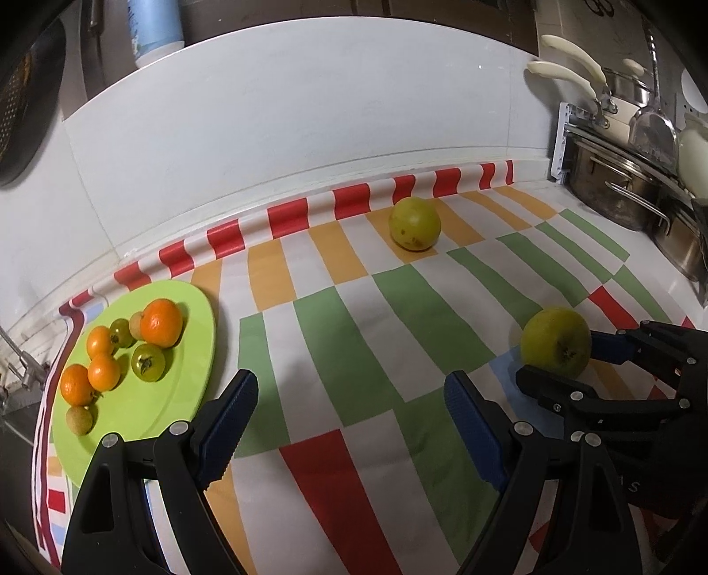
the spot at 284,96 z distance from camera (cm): 21.7
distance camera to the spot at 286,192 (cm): 28.8
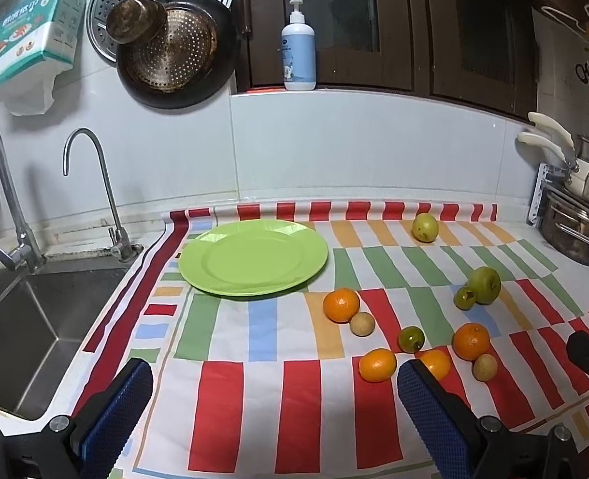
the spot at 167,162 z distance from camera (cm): 52.8
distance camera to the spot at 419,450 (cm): 17.9
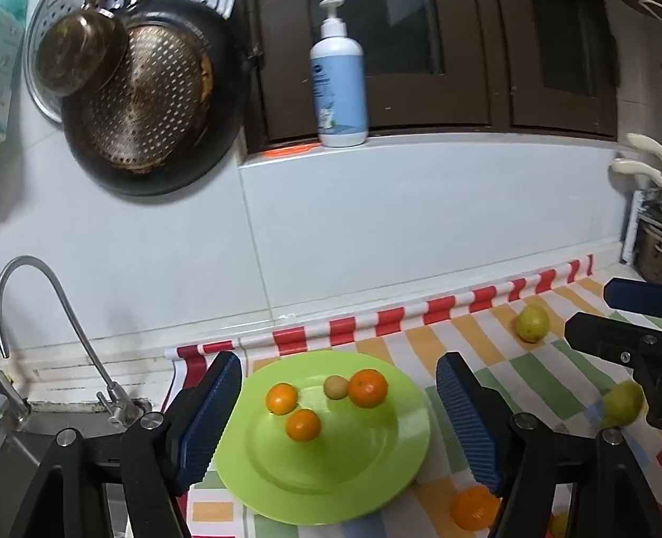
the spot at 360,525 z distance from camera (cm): 20.8
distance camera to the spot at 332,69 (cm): 31.6
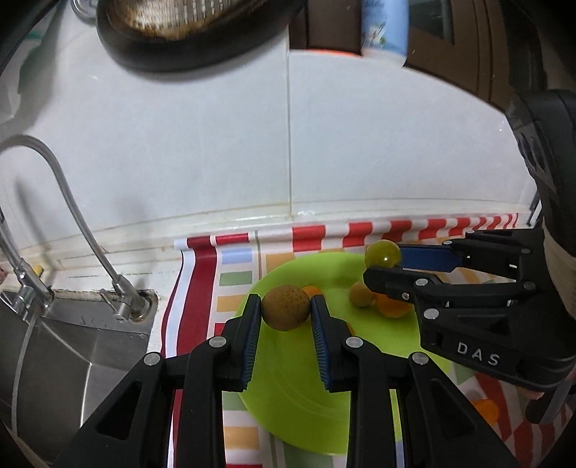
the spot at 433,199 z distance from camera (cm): 30.2
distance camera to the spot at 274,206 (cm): 28.3
